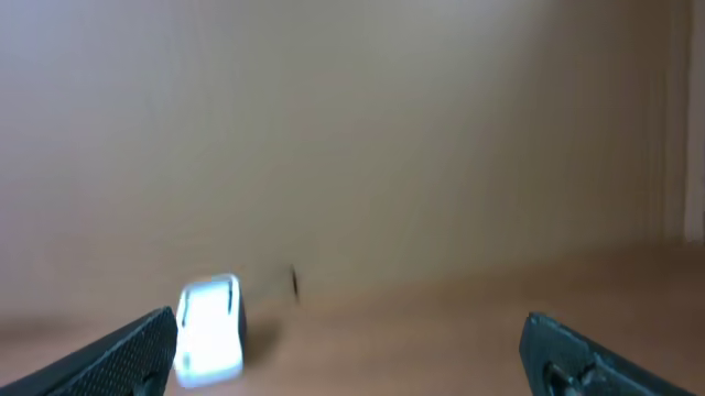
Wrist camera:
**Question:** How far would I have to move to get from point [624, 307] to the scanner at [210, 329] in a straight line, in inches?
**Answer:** The scanner at [210, 329] lies at a distance from point [624, 307] of about 21 in.

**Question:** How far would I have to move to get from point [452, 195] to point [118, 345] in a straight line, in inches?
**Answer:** Point [118, 345] lies at a distance from point [452, 195] of about 23 in.

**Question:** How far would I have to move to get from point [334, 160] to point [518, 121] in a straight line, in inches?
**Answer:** Point [518, 121] lies at a distance from point [334, 160] of about 12 in.

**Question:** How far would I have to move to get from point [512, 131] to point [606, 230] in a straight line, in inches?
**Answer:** Point [606, 230] lies at a distance from point [512, 131] of about 10 in.

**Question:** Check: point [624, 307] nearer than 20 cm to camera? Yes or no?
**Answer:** No

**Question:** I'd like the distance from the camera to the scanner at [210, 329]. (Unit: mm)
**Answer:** The scanner at [210, 329] sits 471 mm from the camera.

